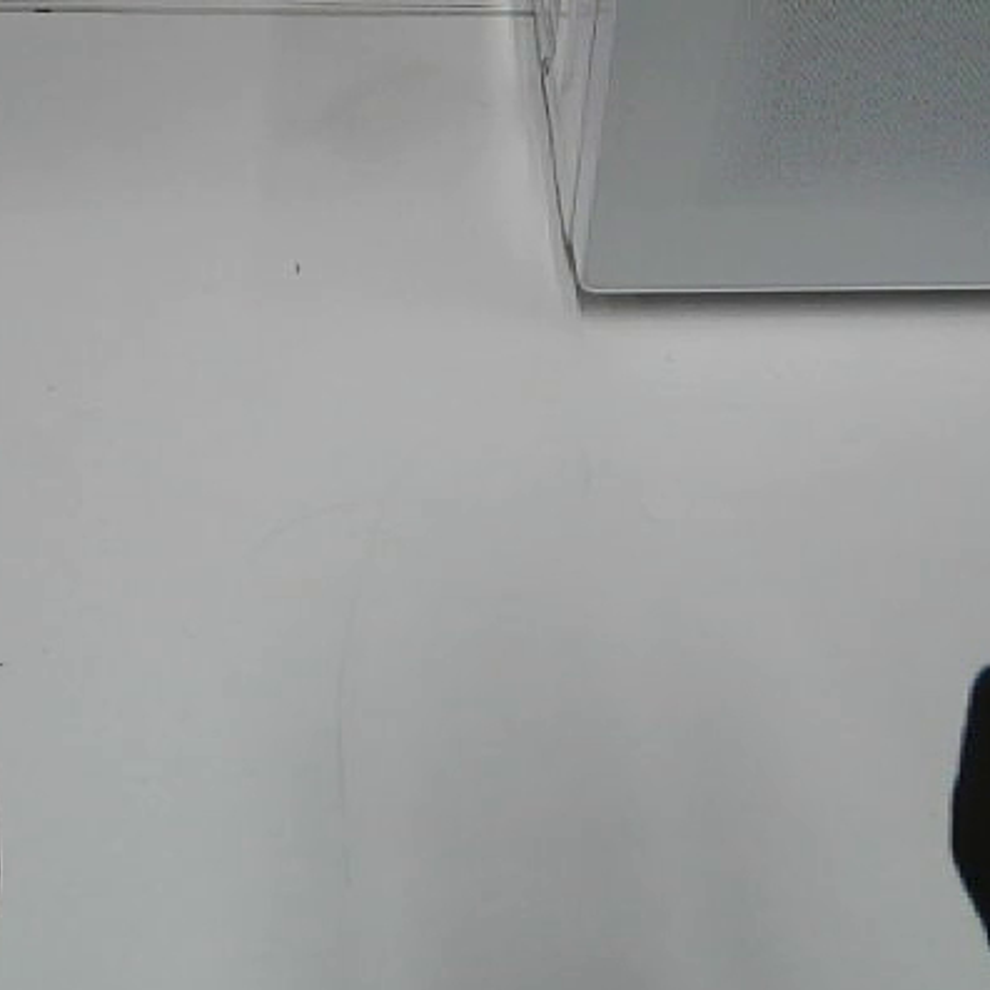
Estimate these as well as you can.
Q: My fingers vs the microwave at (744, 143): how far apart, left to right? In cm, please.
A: right by 10.8
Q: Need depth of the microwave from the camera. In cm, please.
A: 47.5
